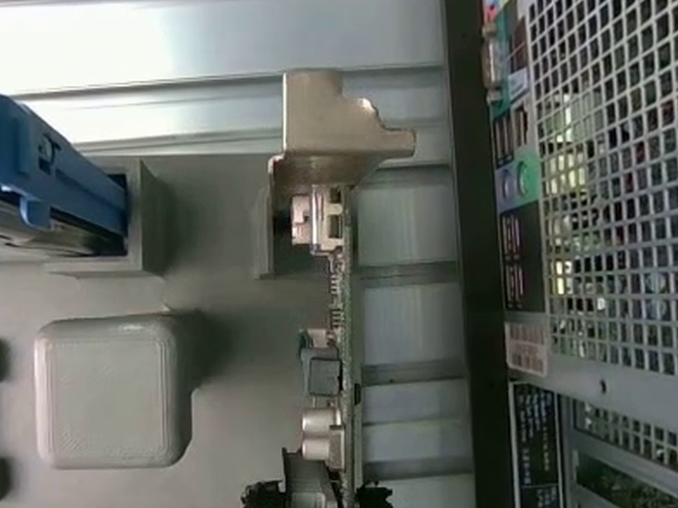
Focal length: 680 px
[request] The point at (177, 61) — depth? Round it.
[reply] 28 cm
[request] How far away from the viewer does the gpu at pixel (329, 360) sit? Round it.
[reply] 15 cm
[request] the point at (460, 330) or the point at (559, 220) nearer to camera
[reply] the point at (559, 220)
